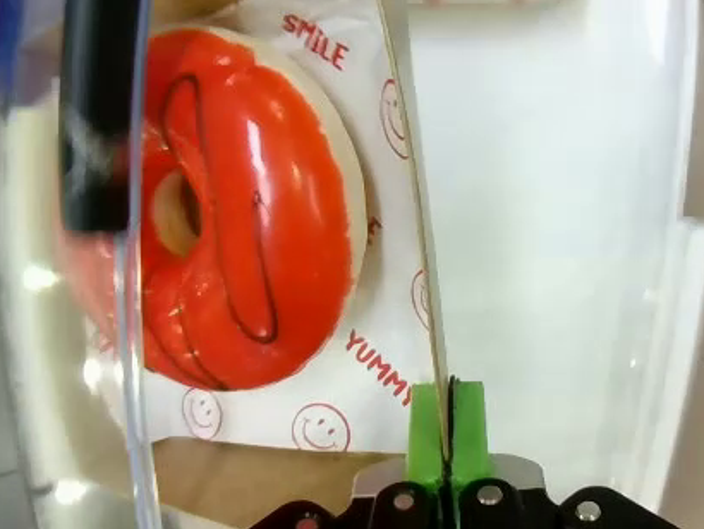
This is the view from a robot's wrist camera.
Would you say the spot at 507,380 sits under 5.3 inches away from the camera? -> nope
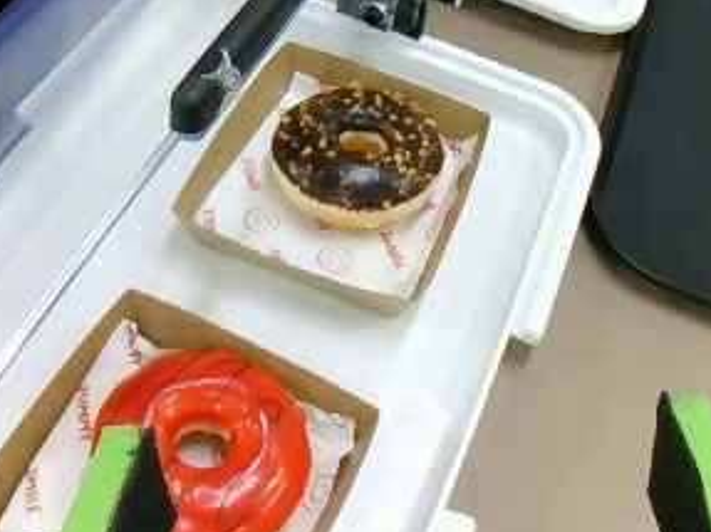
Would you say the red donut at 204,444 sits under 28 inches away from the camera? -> yep
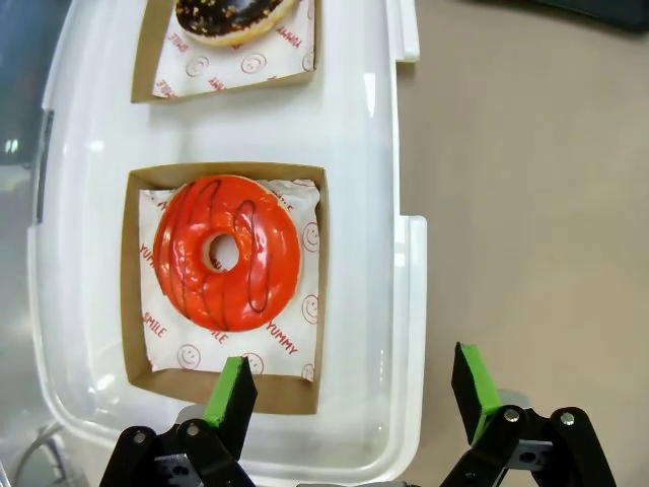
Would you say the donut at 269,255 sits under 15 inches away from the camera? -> yep
